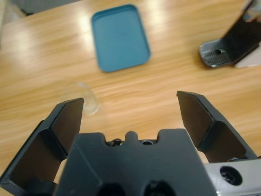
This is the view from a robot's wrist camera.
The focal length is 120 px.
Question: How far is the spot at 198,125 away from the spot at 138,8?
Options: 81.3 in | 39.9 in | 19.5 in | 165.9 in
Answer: 19.5 in

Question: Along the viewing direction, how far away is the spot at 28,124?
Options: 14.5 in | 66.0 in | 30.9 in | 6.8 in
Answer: 14.5 in

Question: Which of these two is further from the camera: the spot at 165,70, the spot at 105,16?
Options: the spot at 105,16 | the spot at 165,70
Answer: the spot at 105,16

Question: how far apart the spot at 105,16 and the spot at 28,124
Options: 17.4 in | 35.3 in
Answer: 17.4 in

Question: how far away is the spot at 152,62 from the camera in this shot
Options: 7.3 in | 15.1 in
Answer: 15.1 in

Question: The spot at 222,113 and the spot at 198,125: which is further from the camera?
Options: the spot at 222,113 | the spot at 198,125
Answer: the spot at 222,113

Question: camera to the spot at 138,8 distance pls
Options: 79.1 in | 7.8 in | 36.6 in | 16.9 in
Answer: 16.9 in

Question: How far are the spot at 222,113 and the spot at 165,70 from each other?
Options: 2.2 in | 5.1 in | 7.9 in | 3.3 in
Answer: 7.9 in

